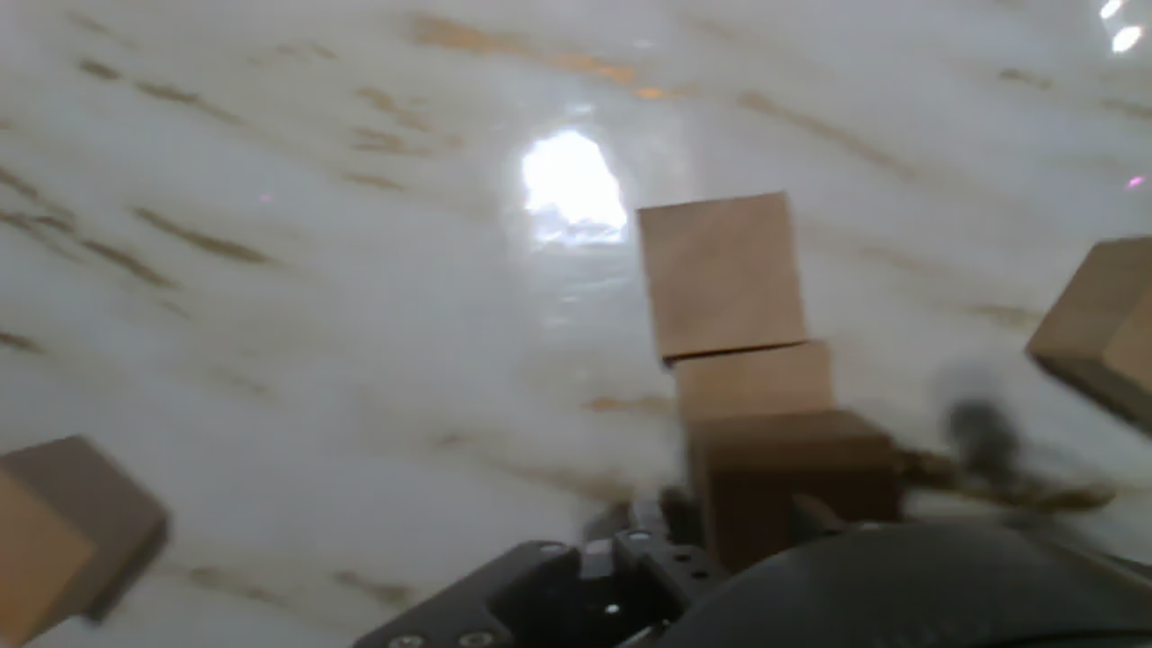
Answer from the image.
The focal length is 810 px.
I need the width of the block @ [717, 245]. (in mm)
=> 56 mm wide.
